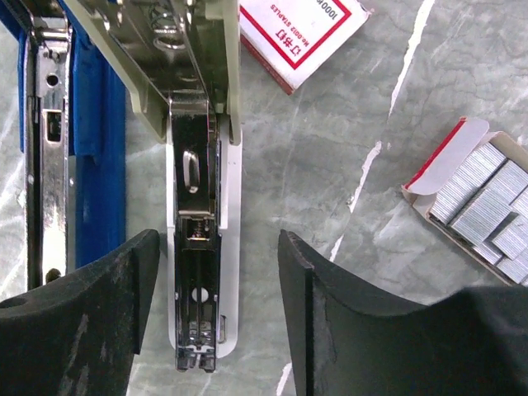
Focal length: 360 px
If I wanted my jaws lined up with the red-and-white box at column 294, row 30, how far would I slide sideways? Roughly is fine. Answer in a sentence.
I need to move sideways to line up with the red-and-white box at column 294, row 30, and the move is 27 mm to the right.
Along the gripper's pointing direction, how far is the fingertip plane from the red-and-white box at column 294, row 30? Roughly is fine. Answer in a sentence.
The remaining forward travel before the fingers are even with the red-and-white box at column 294, row 30 is 43 mm.
